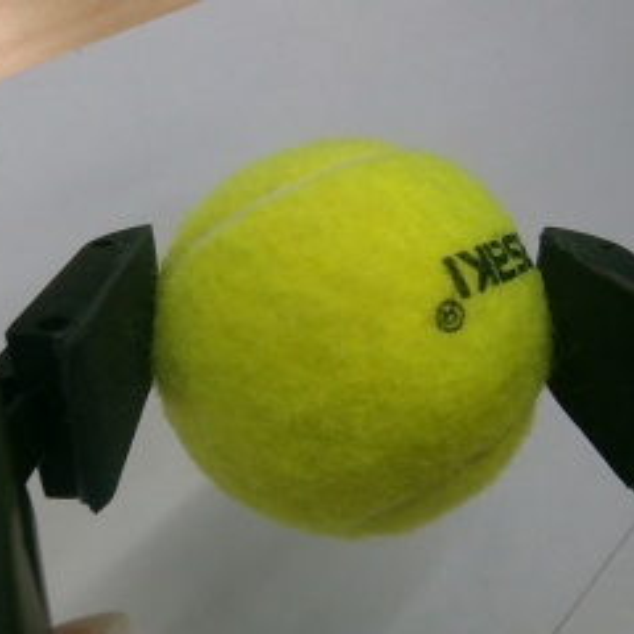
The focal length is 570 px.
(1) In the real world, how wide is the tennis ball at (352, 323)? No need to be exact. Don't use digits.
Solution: seven centimetres
